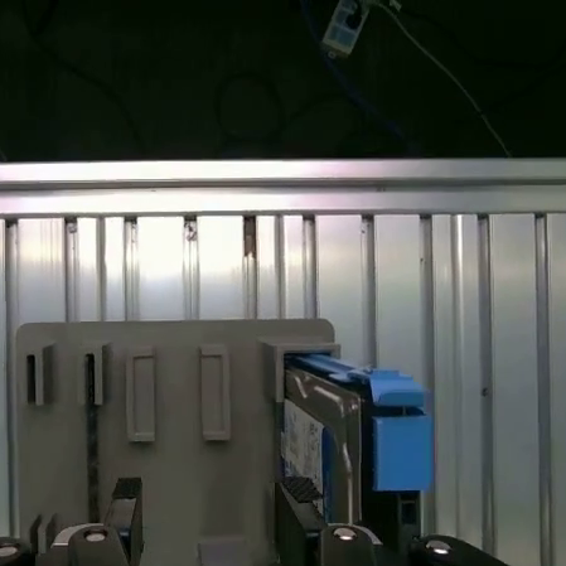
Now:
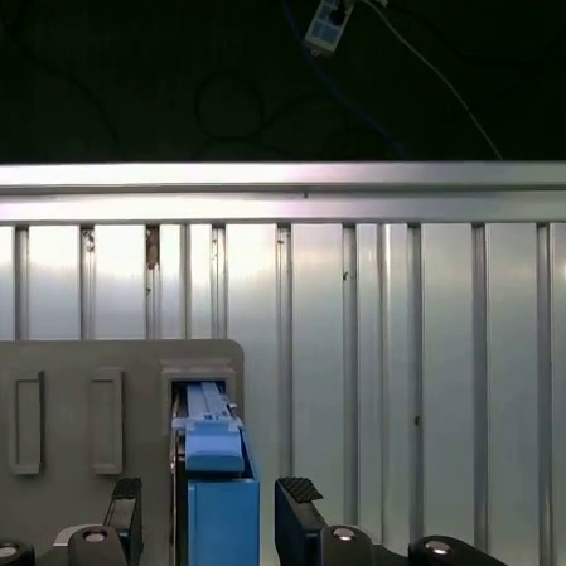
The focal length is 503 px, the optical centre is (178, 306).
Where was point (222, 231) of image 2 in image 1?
[310, 222]
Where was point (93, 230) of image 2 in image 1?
[195, 220]
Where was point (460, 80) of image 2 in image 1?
[471, 81]
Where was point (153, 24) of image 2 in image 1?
[174, 27]
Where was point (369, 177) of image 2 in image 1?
[444, 173]
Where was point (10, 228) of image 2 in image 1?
[120, 219]
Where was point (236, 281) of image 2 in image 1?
[325, 268]
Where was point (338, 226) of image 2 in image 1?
[416, 217]
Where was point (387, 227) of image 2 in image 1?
[459, 217]
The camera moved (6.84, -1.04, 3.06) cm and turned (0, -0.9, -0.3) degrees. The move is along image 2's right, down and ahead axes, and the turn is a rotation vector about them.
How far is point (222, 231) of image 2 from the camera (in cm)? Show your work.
Same point in image 1: (310, 222)
Lens distortion: small
Without the rotation = (310, 222) rotated by (0, 0.9, 0.3) degrees = (319, 222)
Disparity in x = 319 − 222 = 97 px
Pixels from centre = 319 − 178 = 141 px
Depth = (focal length × move right − pixels from centre × move ahead) ÷ disparity = (503 × 6.84 − 141 × 3.06) ÷ 97 = (3440.52 − 431.46) ÷ 97 = 3009.06 ÷ 97 = 31.0 cm
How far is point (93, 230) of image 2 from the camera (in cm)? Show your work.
Same point in image 1: (195, 220)
Lens distortion: small
Without the rotation = (195, 220) rotated by (0, 0.9, 0.3) degrees = (203, 220)
Disparity in x = 203 − 93 = 110 px
Pixels from centre = 203 − 178 = 25 px
Depth = (focal length × move right − pixels from centre × move ahead) ÷ disparity = (503 × 6.84 − 25 × 3.06) ÷ 110 = (3440.52 − 76.5) ÷ 110 = 3364.02 ÷ 110 = 30.6 cm
